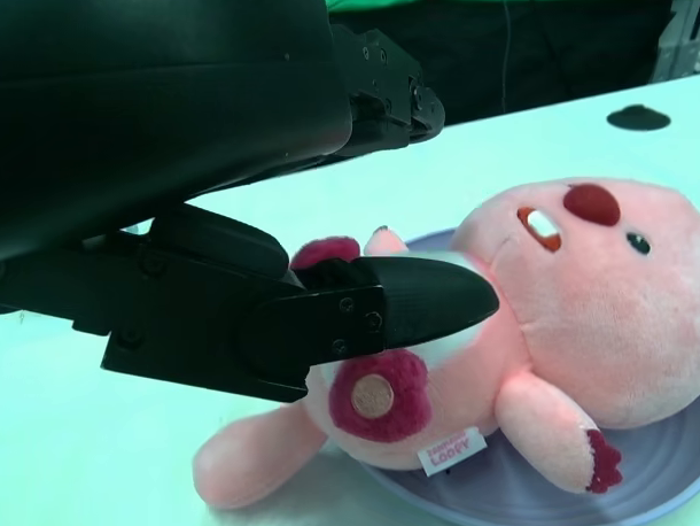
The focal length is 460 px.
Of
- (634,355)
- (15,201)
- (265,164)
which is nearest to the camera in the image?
(15,201)

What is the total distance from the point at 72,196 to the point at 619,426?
197mm

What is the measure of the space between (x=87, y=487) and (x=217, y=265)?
21.7cm

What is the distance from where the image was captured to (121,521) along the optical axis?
220 millimetres

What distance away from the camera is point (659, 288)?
16.9 centimetres

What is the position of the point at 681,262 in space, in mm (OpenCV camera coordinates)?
(130, 0, 175)

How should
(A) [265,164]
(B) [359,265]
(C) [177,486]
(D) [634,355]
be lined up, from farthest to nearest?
(C) [177,486]
(D) [634,355]
(B) [359,265]
(A) [265,164]

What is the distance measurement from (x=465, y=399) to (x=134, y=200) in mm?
135

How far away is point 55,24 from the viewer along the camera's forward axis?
56mm

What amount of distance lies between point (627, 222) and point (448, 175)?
0.277 meters

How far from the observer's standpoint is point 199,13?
67 millimetres

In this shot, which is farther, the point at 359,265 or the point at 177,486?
the point at 177,486

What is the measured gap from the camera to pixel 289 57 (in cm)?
7.9

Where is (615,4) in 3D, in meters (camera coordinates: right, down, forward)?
(0.434, -0.423, 0.726)

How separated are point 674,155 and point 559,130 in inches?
4.53

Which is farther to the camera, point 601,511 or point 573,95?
point 573,95

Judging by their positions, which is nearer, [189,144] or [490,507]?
[189,144]

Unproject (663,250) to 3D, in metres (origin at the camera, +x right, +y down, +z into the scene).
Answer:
(0.125, -0.005, 0.176)

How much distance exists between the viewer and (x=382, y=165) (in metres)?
0.483

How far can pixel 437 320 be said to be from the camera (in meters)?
0.118

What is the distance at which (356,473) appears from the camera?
0.734ft

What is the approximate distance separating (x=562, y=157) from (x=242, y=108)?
0.443 meters

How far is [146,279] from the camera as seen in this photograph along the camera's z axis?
0.271 feet
